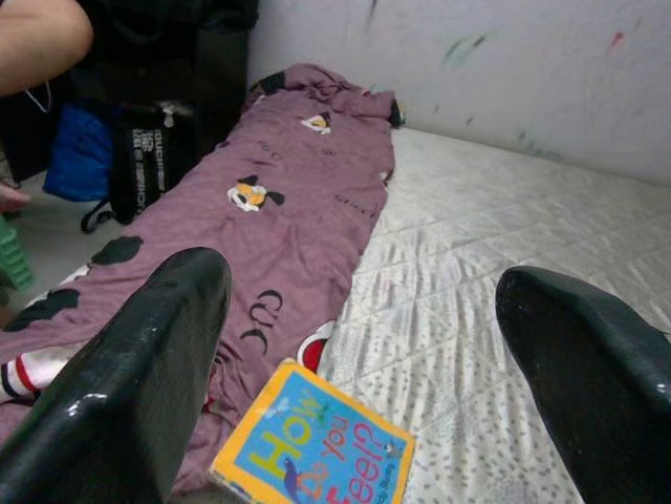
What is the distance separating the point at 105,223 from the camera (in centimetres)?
135.3

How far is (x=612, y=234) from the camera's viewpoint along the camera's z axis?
103.9 centimetres

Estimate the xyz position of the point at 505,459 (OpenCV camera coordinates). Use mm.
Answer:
(199, 242, 499)

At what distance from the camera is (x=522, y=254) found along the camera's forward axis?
0.885 metres

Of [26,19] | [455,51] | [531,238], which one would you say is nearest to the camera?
[26,19]

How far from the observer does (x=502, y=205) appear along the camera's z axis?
107.0 cm

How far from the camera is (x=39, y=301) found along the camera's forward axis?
0.565m

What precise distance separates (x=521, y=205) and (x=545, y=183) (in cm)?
22.1

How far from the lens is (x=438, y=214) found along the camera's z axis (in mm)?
972

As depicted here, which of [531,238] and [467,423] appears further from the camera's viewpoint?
[531,238]

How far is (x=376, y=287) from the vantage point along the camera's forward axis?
2.373ft

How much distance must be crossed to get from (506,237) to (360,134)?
511mm

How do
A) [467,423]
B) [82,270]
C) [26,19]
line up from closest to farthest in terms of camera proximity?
[467,423]
[82,270]
[26,19]

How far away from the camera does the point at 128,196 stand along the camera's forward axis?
4.355ft

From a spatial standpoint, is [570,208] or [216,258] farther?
[570,208]

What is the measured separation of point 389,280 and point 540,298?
0.662 m

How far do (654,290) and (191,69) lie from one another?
120.3 centimetres

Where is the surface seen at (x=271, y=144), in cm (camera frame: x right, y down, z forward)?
(-16.4, -27.0, 106.4)

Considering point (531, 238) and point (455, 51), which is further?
point (455, 51)

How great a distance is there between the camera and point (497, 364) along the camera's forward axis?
2.032 ft

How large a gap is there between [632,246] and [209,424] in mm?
1023

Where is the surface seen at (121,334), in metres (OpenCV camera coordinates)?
(-0.032, 0.012, 0.064)

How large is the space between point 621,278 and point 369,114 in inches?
32.23
